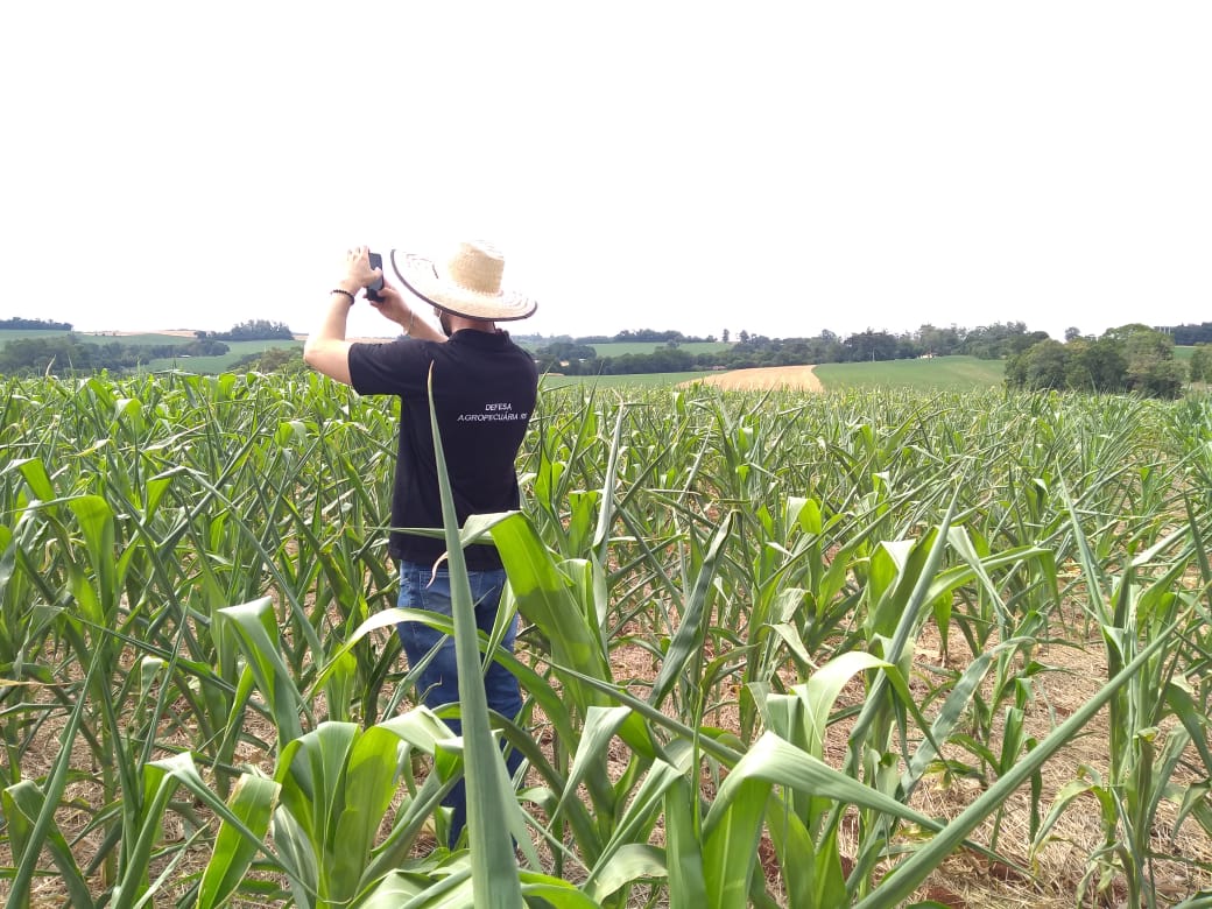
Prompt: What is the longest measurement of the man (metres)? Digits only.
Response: 1.69

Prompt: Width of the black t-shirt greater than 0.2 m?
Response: yes

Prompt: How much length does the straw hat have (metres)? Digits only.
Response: 0.44

